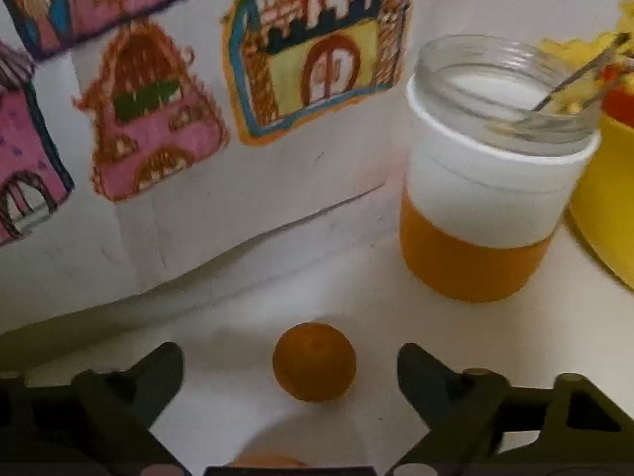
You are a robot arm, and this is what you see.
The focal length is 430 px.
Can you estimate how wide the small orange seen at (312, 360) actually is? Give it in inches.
The small orange seen at (312, 360) is roughly 1.3 inches across.
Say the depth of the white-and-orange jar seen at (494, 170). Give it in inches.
The camera is separated from the white-and-orange jar seen at (494, 170) by 5.5 inches.
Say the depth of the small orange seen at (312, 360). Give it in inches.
The small orange seen at (312, 360) has a depth from the camera of 6.3 inches.
